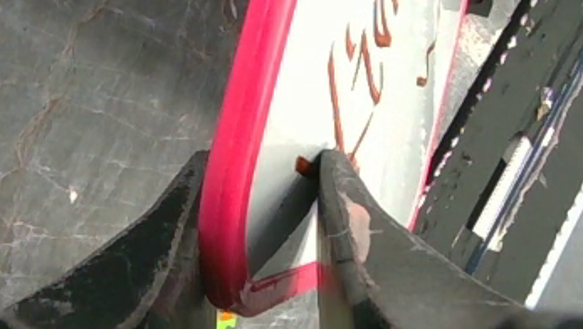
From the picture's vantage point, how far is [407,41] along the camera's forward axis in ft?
0.709

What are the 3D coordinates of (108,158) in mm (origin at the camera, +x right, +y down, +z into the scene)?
(-79, -3, 313)

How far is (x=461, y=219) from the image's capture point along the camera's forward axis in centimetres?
43.7

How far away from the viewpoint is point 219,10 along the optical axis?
1.084ft

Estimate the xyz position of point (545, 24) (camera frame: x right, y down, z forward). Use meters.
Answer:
(0.160, -0.089, 0.455)

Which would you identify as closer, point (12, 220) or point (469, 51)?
point (12, 220)

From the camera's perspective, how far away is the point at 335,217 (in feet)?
0.362

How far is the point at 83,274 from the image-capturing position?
8.9 cm

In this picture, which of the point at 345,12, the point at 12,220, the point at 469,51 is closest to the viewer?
the point at 345,12

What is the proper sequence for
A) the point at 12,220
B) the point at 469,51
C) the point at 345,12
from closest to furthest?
the point at 345,12 → the point at 12,220 → the point at 469,51

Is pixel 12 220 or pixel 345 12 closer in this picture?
pixel 345 12

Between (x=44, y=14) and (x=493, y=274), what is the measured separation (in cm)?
30.4

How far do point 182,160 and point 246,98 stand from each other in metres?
0.230

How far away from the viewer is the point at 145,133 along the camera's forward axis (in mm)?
321

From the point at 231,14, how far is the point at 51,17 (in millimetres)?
83

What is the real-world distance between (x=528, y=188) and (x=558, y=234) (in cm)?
4.5

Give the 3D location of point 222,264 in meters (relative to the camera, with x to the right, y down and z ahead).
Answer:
(-0.011, 0.015, 0.114)

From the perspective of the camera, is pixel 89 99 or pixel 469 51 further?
pixel 469 51

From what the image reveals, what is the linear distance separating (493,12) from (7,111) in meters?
0.281

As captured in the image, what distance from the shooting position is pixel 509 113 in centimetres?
44.7

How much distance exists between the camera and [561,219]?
484 millimetres

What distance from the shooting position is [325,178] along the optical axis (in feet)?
0.424

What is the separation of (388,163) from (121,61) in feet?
0.443
